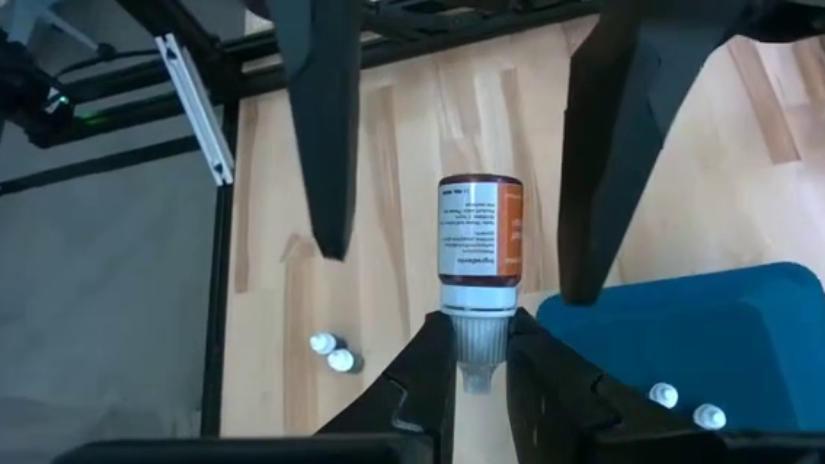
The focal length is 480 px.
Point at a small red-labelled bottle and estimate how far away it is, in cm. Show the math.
Location: (479, 197)
Edge pixels: (480, 175), (480, 393)
Apparent span = 393 - 175 = 218 px
True span ~ 4.6 cm
Depth = focal length * true span / apparent span = 480 * 4.6 / 218 = 10.1 cm
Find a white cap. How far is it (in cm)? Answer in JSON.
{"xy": [667, 390], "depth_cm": 32.6}
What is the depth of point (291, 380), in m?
0.432
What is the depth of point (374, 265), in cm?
45.0
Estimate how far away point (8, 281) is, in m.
1.629
